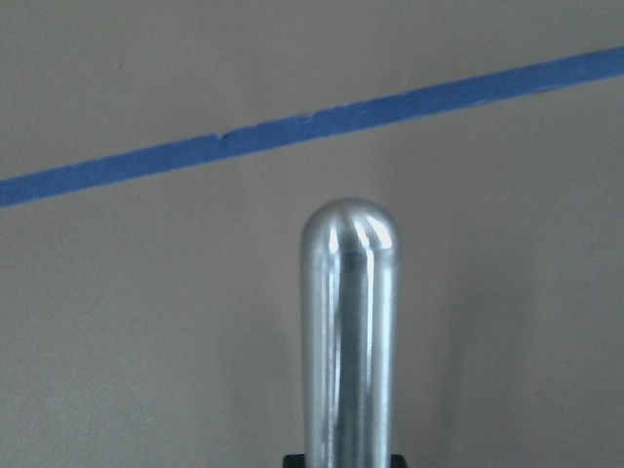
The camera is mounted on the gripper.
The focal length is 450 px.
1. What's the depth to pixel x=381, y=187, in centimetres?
17.4 cm
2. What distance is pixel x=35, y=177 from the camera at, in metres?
0.172 m
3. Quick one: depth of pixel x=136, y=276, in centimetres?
18.2 cm
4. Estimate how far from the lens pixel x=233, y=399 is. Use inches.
7.8 in
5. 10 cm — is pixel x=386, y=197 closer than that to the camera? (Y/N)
N
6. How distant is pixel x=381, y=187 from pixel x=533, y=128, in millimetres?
60 mm
